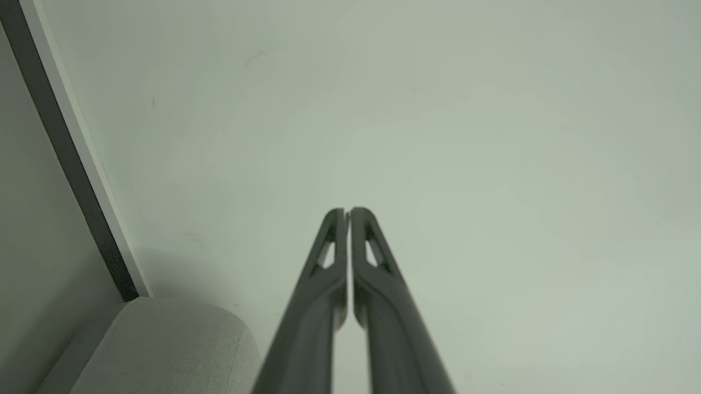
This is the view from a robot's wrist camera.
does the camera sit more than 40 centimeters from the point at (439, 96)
Yes.
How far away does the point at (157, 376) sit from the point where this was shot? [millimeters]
It's 546 millimeters away.
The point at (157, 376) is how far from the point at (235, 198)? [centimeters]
Just about 31.1 centimeters.
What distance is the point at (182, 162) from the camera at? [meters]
Its depth is about 0.638 meters.
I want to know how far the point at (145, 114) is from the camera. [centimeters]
It's 58.8 centimeters away.
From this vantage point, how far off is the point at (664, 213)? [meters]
About 0.698 meters from the camera.
